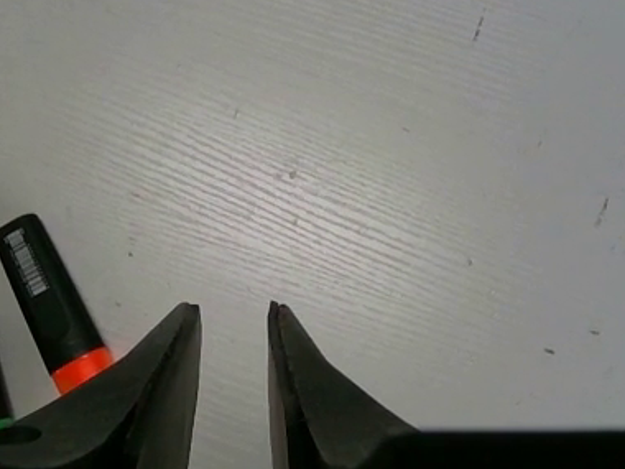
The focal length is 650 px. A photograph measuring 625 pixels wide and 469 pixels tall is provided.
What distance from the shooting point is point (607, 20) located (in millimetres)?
323

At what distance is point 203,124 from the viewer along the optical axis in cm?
31.0

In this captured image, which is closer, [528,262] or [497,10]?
[528,262]

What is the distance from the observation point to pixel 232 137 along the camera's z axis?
309 millimetres

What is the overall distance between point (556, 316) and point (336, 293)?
99mm

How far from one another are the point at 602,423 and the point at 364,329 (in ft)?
0.362

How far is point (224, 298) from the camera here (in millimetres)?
295

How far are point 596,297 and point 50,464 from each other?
0.285m

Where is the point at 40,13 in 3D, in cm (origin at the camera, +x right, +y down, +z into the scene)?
(-13.9, -11.3, 32.0)

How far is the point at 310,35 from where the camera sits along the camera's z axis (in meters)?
0.319

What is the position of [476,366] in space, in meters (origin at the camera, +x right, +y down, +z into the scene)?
(0.072, 0.059, 0.291)

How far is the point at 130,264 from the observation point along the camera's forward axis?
0.297 m

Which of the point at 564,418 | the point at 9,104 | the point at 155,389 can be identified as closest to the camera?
the point at 155,389

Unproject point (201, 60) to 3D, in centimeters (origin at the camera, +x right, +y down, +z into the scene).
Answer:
(-5.5, -8.6, 31.6)

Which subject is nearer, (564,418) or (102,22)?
(564,418)

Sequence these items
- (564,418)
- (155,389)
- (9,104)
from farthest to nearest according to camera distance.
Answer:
1. (9,104)
2. (564,418)
3. (155,389)

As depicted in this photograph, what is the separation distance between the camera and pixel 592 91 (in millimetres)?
316

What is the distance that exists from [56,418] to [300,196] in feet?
0.752

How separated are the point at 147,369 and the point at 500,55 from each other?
269mm

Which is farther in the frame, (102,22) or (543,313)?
(102,22)

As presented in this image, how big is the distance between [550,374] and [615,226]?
2.93 inches

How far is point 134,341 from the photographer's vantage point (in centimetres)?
29.0

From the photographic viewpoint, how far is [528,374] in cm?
29.1
